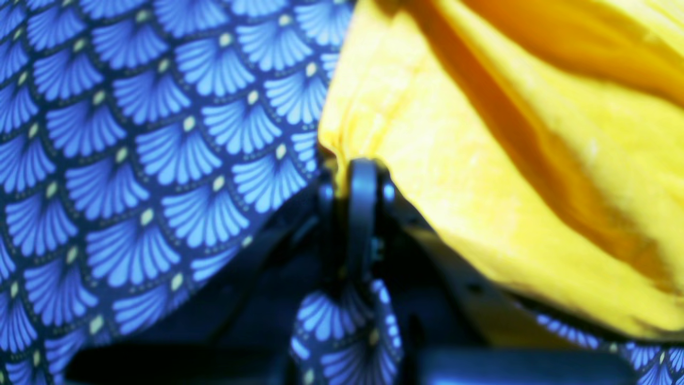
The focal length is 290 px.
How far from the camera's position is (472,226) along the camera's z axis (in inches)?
4.61

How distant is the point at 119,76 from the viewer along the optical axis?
0.119m

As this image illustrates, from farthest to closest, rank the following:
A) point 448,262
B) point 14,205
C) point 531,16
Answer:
1. point 531,16
2. point 14,205
3. point 448,262

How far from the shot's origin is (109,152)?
11.3 centimetres

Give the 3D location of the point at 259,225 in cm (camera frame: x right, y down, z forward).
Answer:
(-3.4, 1.2, 11.3)

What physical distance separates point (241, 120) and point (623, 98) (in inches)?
6.90

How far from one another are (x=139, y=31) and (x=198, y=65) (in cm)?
3.0

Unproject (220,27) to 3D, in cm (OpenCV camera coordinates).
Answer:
(-5.6, -7.5, 12.8)

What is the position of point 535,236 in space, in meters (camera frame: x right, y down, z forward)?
(0.078, 0.017, 0.120)

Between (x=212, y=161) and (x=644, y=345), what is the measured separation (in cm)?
18.6

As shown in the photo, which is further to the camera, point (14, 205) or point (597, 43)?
point (597, 43)

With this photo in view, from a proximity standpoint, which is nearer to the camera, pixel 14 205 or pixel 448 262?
pixel 448 262

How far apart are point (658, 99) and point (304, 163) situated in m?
0.168

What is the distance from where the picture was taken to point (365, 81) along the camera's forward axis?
12.5cm

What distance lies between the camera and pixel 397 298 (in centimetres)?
8.8

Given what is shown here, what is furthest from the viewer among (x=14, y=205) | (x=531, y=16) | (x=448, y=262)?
(x=531, y=16)

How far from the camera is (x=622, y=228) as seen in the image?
4.57 inches

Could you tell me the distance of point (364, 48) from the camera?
5.14 inches

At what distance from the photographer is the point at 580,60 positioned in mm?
136

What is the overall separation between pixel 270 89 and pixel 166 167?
0.053 meters

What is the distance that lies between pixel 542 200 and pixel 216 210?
5.33 inches

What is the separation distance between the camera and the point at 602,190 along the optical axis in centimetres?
11.6

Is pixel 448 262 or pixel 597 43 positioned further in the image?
pixel 597 43
